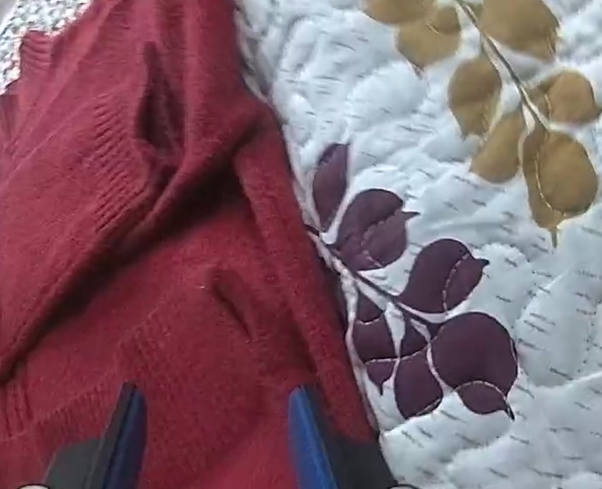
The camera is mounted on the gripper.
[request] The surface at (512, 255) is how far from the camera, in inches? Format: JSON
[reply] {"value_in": 5.2}
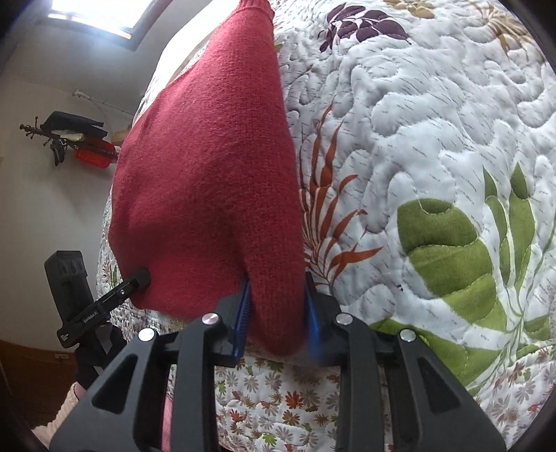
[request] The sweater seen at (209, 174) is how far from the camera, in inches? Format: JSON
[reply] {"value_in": 4.0}
